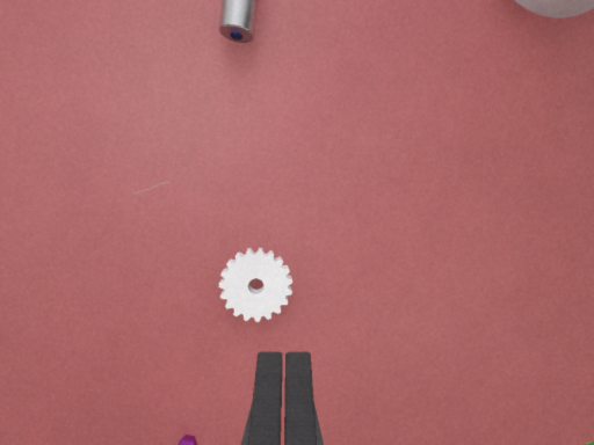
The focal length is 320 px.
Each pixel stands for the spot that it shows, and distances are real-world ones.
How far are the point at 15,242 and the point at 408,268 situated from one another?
222mm

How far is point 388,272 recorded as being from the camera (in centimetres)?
19.4

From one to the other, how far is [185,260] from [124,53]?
116mm

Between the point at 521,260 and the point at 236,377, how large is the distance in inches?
7.43

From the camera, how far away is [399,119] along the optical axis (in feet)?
0.61

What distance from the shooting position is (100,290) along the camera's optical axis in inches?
7.14

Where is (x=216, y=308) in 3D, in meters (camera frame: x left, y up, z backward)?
(0.047, -0.050, -0.188)

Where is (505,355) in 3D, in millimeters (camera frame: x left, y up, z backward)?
(-132, -84, -205)

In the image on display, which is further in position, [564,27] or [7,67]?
[564,27]

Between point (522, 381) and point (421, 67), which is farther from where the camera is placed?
point (522, 381)

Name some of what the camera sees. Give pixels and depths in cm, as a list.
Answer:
- gear (253, 297): 18.0 cm

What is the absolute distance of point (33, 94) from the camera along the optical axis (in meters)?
0.17

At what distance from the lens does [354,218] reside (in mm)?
190

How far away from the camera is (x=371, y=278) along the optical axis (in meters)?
0.19

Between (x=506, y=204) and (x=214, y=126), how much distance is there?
17.9 cm

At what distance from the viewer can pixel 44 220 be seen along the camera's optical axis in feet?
0.58

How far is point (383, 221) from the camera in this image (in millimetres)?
191
